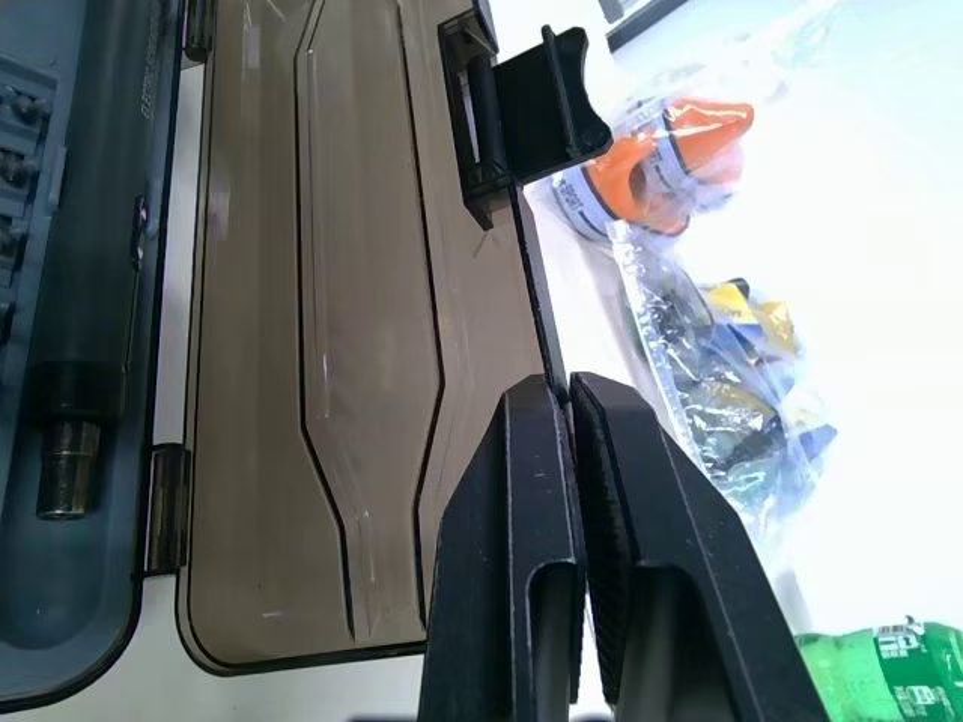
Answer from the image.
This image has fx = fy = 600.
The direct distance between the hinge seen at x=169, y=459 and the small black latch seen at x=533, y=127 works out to 118mm.
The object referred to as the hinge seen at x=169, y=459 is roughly 31mm long.
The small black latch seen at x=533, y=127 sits 112mm from the camera.
